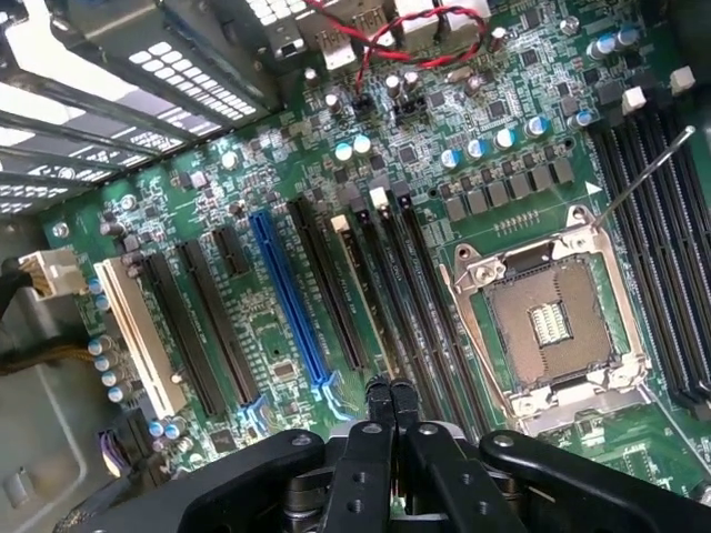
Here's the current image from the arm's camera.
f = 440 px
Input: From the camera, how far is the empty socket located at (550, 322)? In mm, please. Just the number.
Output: 214
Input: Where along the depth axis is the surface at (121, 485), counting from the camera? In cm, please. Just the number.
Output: 18.3
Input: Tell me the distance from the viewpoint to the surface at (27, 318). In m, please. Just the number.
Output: 0.215
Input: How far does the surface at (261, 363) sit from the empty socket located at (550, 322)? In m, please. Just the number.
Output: 0.148
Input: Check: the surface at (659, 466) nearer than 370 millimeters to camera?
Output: Yes.
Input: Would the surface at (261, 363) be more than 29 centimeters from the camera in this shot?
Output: No.
